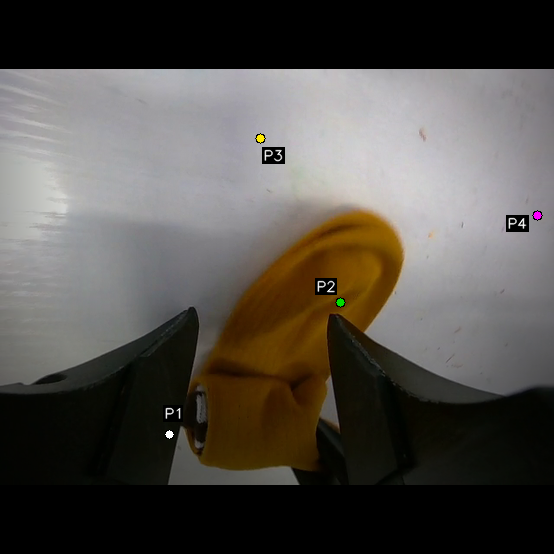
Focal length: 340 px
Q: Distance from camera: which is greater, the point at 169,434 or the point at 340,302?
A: the point at 340,302
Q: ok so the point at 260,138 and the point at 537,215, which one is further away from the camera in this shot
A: the point at 537,215
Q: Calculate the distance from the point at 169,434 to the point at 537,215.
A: 9.5 inches
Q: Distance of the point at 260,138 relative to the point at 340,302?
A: 3.5 inches
